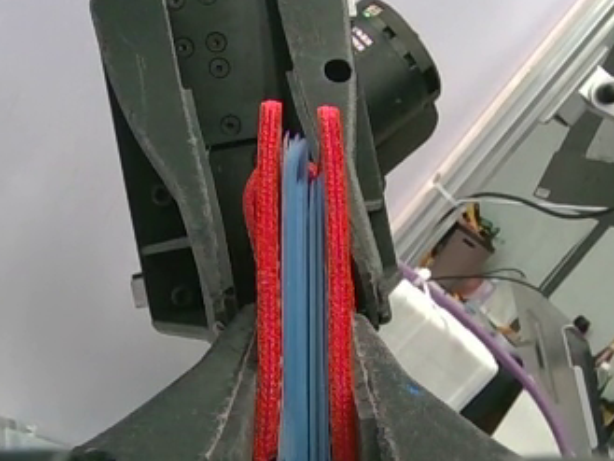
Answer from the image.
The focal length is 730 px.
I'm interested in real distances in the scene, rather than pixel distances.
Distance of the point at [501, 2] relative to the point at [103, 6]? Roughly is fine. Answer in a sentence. The estimated distance from the point at [501, 2] to the point at [103, 6] is 59 cm.
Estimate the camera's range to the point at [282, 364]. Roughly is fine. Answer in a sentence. The point at [282, 364] sits 10 cm from the camera.
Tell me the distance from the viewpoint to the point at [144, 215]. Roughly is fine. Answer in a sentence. The range from the camera to the point at [144, 215] is 21 cm.
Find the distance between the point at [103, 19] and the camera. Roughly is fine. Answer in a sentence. Judging by eye, the point at [103, 19] is 21 cm from the camera.
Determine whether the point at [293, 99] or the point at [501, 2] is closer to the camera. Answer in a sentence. Comparing the point at [293, 99] and the point at [501, 2], the smaller distance from the camera belongs to the point at [293, 99].
